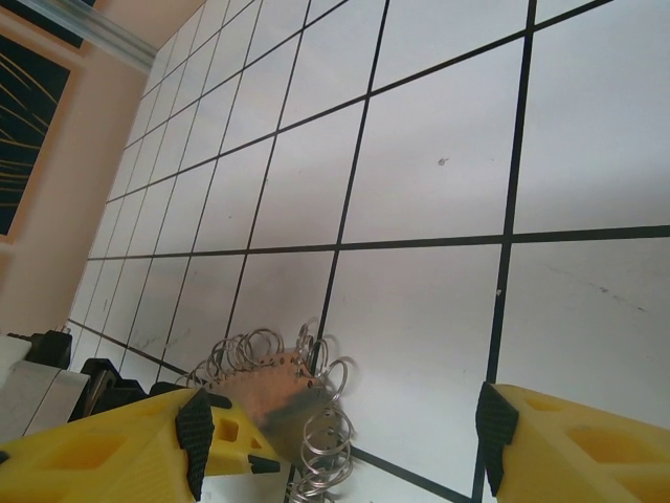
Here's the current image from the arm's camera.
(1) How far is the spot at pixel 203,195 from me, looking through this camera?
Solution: Looks like 40.4 cm.
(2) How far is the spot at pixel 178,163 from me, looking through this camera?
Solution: Looks like 48.7 cm.
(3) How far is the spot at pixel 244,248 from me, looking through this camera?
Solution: Looks like 31.7 cm.
